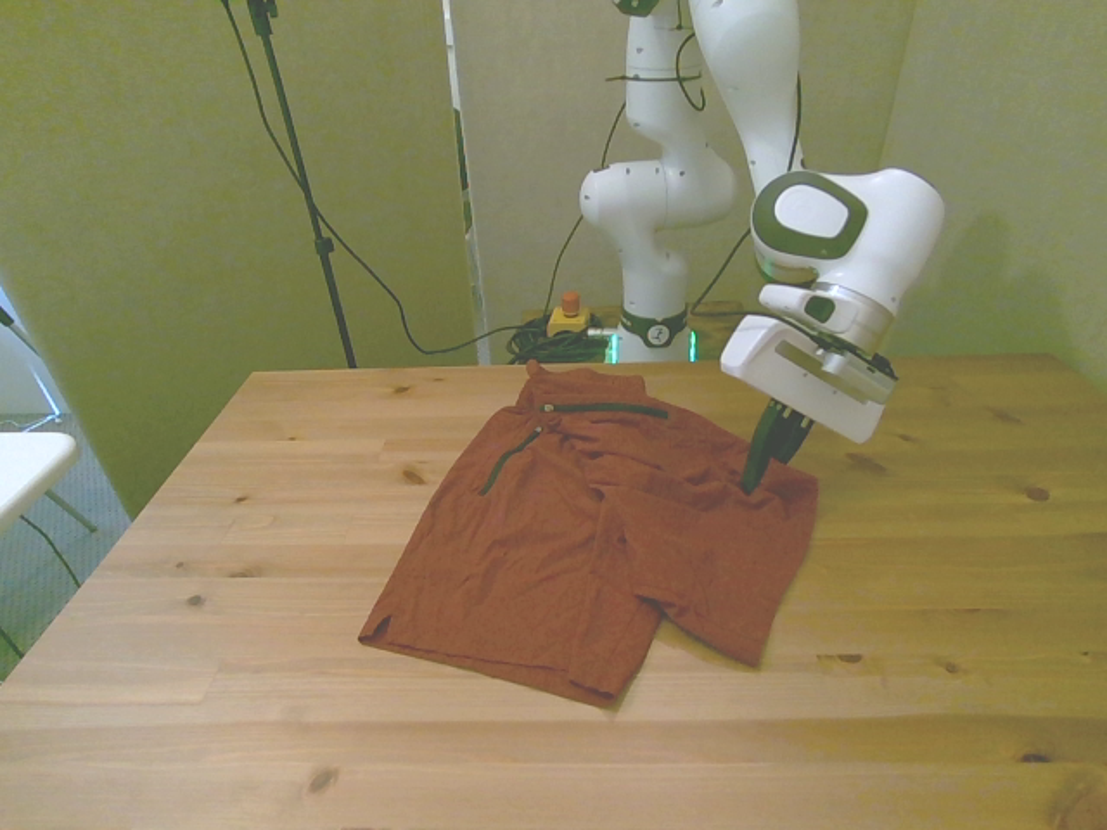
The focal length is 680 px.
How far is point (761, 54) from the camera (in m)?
0.71
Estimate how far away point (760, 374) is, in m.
0.66
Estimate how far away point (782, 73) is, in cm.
73.2
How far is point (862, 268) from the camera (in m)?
0.66
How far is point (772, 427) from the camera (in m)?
0.70
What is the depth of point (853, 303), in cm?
65.3
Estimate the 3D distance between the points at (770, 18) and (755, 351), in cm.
34.7
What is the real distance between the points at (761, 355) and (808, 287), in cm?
18.9
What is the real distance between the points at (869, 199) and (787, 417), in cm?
22.5
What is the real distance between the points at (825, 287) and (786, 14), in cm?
28.5
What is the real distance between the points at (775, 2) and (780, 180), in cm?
18.3
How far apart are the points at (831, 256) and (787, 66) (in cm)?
23.2
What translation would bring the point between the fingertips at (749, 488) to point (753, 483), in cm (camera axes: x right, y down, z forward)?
-0.1, -0.7, -1.4
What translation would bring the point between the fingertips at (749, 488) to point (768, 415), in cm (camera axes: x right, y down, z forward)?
1.5, -7.8, -1.5
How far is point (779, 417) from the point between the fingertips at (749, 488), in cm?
8.4
